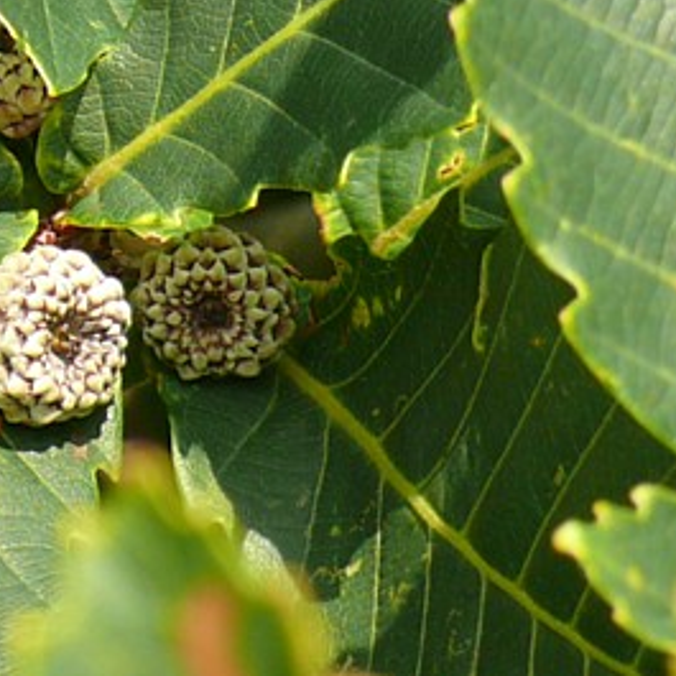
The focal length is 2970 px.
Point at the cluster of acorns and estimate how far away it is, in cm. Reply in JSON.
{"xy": [59, 289], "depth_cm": 24.5}
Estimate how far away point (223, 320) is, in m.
0.247
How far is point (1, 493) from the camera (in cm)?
24.5
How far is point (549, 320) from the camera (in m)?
0.231
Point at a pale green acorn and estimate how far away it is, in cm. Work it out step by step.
Pixel: (49, 335)
Edge pixels: (42, 424), (52, 246)
Size in pixels = sqrt((52 - 42)**2 + (424 - 246)**2) = 178 px
Actual size ~ 1.5 cm
Depth = focal length * actual size / size in pixels = 2970 * 1.5 / 178 = 25.0 cm
